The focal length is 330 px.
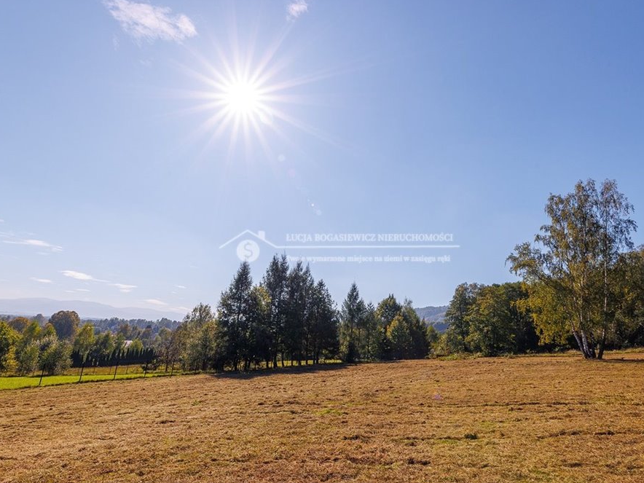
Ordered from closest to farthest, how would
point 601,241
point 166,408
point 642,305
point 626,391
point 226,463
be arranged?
point 226,463 → point 626,391 → point 166,408 → point 601,241 → point 642,305

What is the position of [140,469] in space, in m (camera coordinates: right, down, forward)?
(-4.84, 6.20, 8.92)

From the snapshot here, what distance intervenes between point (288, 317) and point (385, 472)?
48143mm

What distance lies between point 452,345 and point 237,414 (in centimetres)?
6375

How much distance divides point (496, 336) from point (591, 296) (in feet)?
105

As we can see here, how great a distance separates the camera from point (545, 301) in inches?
1310

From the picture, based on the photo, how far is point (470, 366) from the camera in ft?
118

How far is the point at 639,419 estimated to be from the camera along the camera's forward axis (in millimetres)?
10301

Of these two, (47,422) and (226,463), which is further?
(47,422)

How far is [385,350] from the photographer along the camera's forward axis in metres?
73.7

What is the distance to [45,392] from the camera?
31.4 metres

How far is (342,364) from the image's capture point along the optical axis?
54457 millimetres

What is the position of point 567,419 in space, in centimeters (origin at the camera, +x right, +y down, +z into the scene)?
(884, 645, 1098)

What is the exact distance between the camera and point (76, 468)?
939cm

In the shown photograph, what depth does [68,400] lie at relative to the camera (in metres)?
24.8

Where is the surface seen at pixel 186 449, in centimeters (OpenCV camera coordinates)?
(-431, 672, 1053)

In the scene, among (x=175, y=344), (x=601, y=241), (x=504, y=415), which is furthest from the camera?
(x=175, y=344)

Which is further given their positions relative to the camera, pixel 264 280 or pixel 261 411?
pixel 264 280

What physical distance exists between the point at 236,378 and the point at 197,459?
95.7ft

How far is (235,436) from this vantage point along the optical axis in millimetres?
11679

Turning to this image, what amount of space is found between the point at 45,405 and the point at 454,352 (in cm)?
6391

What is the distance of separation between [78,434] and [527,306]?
40.7m

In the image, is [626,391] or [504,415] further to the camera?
[626,391]
